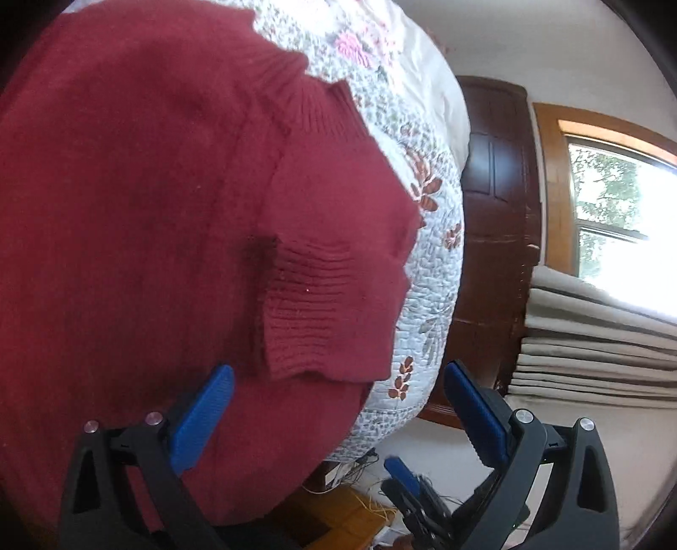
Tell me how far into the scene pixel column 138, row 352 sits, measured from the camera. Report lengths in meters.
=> 0.088
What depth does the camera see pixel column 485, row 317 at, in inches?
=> 37.1
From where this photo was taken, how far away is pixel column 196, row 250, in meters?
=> 0.103
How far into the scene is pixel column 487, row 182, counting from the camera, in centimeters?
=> 95.8
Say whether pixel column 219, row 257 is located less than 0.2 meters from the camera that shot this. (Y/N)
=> Y.
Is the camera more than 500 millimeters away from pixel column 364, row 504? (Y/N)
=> Y.
